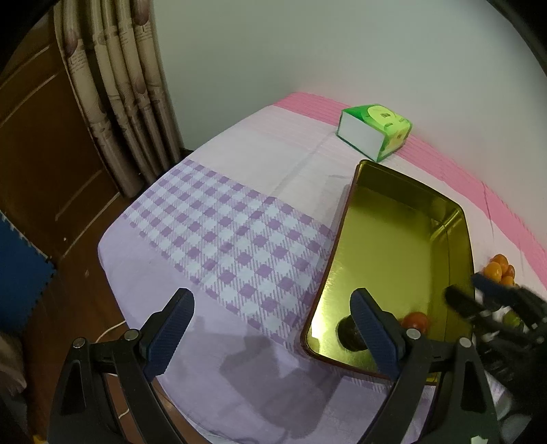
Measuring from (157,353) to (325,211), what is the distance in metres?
0.229

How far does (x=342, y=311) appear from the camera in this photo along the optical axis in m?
0.185

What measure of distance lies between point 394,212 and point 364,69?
375mm

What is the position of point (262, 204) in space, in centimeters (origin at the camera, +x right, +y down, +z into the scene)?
(-1.2, -3.4, 25.4)

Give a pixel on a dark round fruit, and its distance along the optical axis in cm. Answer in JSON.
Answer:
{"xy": [345, 334], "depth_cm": 16.1}

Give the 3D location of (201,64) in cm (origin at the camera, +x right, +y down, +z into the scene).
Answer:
(-25.6, -61.0, 55.2)

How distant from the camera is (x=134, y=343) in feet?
0.197

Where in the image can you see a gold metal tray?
(458, 219)

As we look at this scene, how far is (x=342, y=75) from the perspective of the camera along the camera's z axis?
1.293ft

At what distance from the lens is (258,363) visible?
159mm

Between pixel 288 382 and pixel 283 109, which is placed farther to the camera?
pixel 283 109

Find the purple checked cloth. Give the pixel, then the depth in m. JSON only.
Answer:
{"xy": [222, 232], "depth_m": 0.232}

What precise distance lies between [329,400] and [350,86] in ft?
1.955

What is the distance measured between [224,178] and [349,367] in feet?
0.860

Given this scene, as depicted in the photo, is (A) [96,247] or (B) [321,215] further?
(A) [96,247]

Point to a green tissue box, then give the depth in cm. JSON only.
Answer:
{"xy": [376, 132], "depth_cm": 28.1}

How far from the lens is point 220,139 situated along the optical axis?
335 millimetres

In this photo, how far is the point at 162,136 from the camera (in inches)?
34.83

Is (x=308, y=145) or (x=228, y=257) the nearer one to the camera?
(x=228, y=257)

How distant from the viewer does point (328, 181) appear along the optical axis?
0.281 metres

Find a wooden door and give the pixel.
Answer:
(41, 154)

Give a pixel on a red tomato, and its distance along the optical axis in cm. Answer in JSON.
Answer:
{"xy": [415, 320], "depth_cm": 15.4}

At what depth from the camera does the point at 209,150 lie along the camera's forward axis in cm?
31.8
